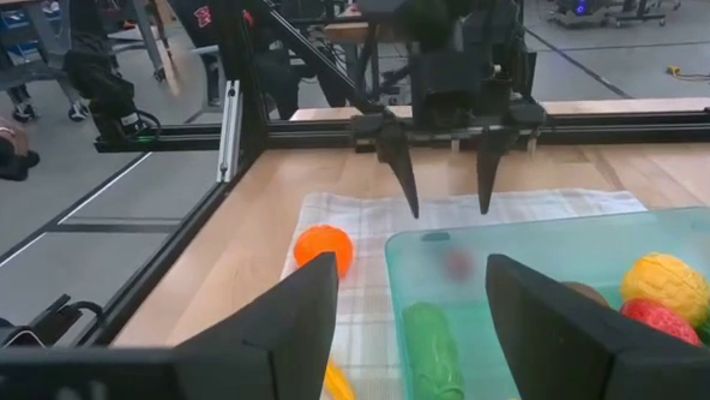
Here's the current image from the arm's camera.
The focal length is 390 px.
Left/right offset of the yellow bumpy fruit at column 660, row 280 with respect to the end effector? 18.7 cm right
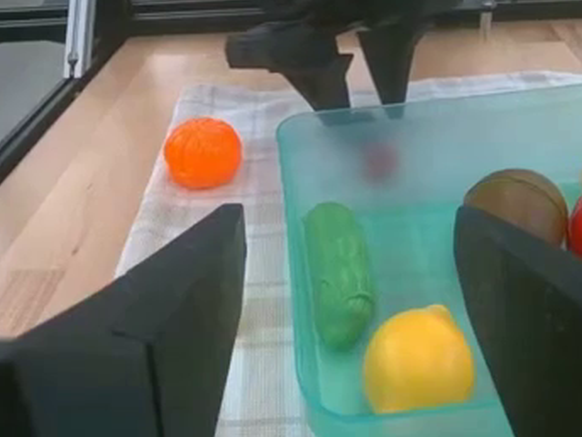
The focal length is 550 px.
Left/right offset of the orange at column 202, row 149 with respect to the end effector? 7.5 cm left
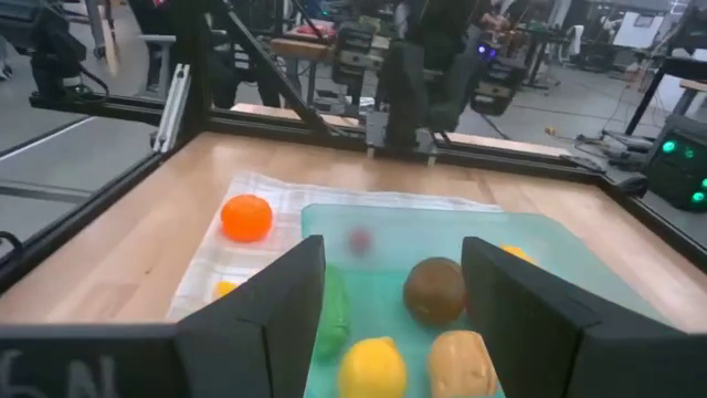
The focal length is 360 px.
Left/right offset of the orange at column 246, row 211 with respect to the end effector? 11.7 cm left
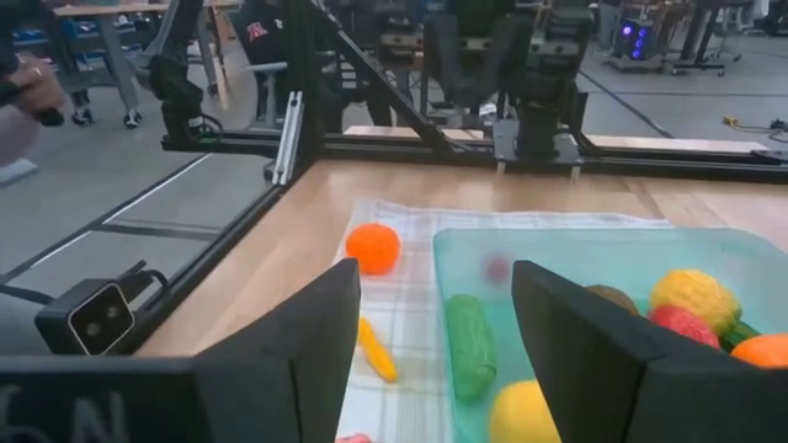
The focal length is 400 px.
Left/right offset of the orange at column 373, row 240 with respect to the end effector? 2.9 cm left
